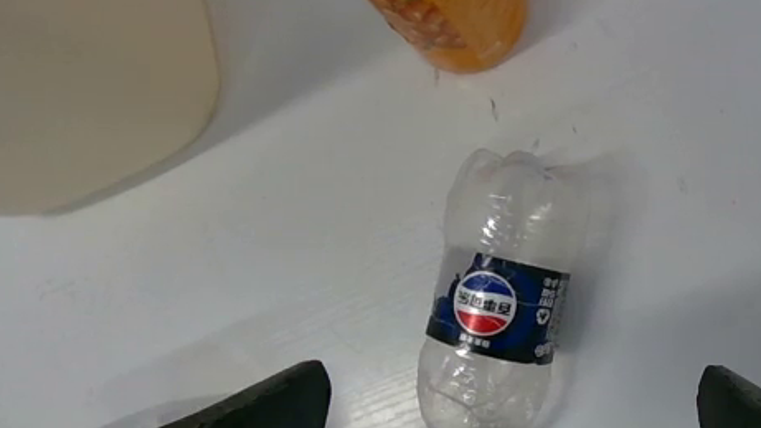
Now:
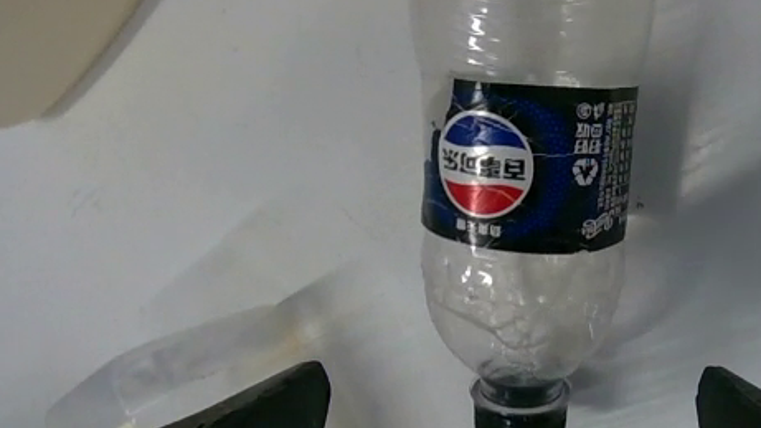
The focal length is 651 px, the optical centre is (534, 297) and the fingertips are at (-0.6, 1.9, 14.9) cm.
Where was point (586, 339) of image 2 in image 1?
[524, 424]
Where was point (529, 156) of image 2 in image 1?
[514, 302]
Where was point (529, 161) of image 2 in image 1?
[513, 305]
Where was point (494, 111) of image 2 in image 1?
[498, 273]
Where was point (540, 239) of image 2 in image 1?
[511, 352]
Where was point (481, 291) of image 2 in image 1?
[468, 381]
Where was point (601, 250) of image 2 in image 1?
[542, 365]
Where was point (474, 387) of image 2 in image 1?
out of view
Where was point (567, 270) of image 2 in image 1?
[520, 375]
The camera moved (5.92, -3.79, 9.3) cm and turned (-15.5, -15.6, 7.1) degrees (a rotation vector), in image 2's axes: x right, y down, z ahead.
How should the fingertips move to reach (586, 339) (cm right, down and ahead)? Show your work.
Match in image 1: (524, 424)
Lens distortion: small
Corrected for the turn = (524, 424) rotated by (15.5, 15.6, -7.1) degrees = (710, 236)
Parallax in x = 710 − 586 = 124 px
Pixels from centre = 710 − 534 = 176 px
Depth = (focal length × move right − pixels from centre × move ahead) / parallax = (651 × 5.92 − 176 × 9.3) / 124 = (3853.92 − 1636.8) / 124 = 2217.12 / 124 = 17.9 cm
Right of the camera = (x − centre x) × depth / focal length = (586 − 534) × 17.9 / 651 = 1.4 cm
Down from the camera = (y − centre y) × depth / focal length = (339 − 297) × 17.9 / 651 = 1.2 cm
From the fingertips = (right, down, depth) − fingertips = (1.4, 1.2, 17.9) − (-0.6, 1.9, 14.9) = (2.0, -0.7, 3.0) cm
Between the fingers? no
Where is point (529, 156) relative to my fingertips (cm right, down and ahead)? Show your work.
Match in image 1: (514, 302)
Lens distortion: small
Corrected for the turn = (514, 302) rotated by (15.5, 15.6, -7.1) degrees = (687, 110)
Parallax in x = 687 − 529 = 158 px
Pixels from centre = 687 − 534 = 153 px
Depth = (focal length × move right − pixels from centre × move ahead) / parallax = (651 × 5.92 − 153 × 9.3) / 158 = (3853.92 − 1422.9) / 158 = 2431.02 / 158 = 15.4 cm
Right of the camera = (x − centre x) × depth / focal length = (529 − 534) × 15.4 / 651 = -0.1 cm
Down from the camera = (y − centre y) × depth / focal length = (156 − 297) × 15.4 / 651 = -3.3 cm
From the fingertips = (right, down, depth) − fingertips = (-0.1, -3.3, 15.4) − (-0.6, 1.9, 14.9) = (0.5, -5.2, 0.5) cm
Between the fingers? no
